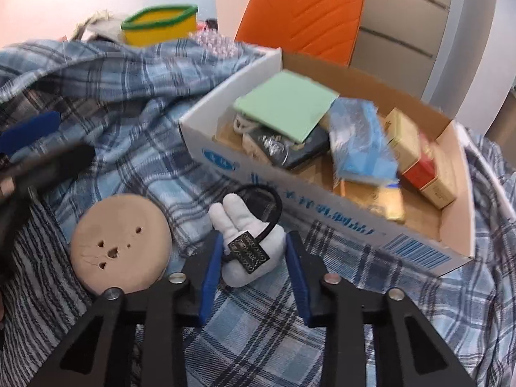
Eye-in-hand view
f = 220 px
Would pulling the round tan cushion @ x=121, y=245 to the right bring it closer to the centre of the photo?
yes
Which way should the camera pan to push the round tan cushion @ x=121, y=245 out of the frame as quickly as possible: right or left?
right
Which side of the frame, left or right, holds the cardboard box @ x=428, y=245?
right
